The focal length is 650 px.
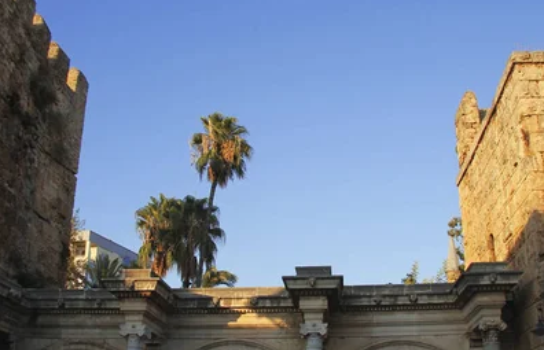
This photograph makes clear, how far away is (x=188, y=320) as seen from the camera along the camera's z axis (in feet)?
46.7

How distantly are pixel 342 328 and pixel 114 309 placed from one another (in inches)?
198

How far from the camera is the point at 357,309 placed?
13.7 metres

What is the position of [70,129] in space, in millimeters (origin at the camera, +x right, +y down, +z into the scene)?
(-6184, -1385, 20166)

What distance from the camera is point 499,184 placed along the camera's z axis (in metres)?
14.5

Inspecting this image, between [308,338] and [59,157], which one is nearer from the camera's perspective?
[308,338]

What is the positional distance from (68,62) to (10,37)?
12.3 feet

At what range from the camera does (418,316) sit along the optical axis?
1357 cm

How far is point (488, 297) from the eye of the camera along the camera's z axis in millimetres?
12172

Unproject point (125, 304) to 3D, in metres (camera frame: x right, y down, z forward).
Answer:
(-2.93, 2.59, 12.97)

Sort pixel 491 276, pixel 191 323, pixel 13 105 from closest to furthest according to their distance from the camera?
pixel 491 276, pixel 191 323, pixel 13 105

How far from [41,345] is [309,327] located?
6.21 metres

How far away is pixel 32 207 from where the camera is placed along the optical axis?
1777cm

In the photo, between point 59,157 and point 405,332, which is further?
point 59,157

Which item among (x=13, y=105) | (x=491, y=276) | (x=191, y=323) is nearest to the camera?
(x=491, y=276)

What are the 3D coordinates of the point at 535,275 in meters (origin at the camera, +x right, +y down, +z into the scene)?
(4.87, 1.86, 11.97)

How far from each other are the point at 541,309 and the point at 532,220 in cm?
167

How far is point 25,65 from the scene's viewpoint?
17784mm

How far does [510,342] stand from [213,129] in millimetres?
19450

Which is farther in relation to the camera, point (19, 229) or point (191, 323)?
point (19, 229)

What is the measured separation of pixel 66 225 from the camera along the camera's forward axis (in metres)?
19.8

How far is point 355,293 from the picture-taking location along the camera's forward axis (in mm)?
13615

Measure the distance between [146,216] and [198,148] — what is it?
4.27 meters
